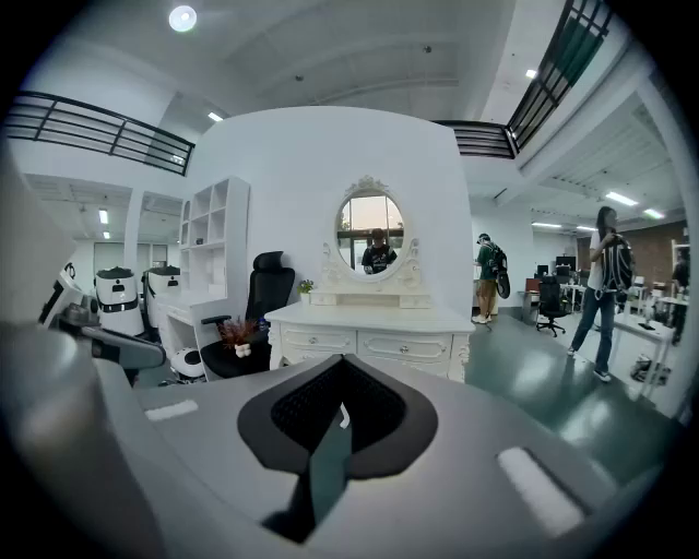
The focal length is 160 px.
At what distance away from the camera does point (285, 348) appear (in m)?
0.766

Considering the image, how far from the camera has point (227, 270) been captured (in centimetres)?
126.5

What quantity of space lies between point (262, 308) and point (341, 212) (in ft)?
3.108

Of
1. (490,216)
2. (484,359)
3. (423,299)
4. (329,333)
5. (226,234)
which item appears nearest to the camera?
(329,333)

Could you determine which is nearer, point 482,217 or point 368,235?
point 368,235

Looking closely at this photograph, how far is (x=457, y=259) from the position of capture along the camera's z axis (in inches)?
36.54

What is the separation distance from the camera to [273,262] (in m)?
1.217

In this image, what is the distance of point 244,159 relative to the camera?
1440 mm

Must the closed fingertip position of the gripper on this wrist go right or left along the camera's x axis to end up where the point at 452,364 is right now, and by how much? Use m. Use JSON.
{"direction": "right", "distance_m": 0.445}

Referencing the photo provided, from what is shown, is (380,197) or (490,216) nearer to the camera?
(380,197)

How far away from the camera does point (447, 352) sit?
591 mm

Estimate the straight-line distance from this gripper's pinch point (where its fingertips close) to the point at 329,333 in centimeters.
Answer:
64.9

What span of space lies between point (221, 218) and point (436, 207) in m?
1.864

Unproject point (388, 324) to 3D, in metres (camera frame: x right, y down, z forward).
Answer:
(0.158, 0.204, 0.658)

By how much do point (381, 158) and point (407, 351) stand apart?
1.188m

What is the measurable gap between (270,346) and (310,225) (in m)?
0.885

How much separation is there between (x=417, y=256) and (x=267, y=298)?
1.136m

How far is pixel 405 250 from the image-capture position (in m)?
0.980

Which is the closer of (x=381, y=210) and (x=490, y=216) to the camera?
(x=381, y=210)

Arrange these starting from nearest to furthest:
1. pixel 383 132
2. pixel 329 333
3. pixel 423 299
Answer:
1. pixel 329 333
2. pixel 423 299
3. pixel 383 132

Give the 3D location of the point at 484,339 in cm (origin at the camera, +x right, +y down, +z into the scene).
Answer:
(193.4, 91.7, 190.6)

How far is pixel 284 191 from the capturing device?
1.284 meters

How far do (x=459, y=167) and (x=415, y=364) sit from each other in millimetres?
1227

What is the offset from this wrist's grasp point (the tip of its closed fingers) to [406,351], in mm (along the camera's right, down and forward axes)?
(240, 258, 518)

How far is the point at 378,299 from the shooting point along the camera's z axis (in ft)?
3.267

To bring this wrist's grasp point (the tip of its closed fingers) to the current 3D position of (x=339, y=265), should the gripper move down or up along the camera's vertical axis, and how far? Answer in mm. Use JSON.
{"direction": "up", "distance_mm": 118}

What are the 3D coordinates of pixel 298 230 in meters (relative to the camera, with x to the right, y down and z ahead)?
(-0.405, -0.352, 1.247)
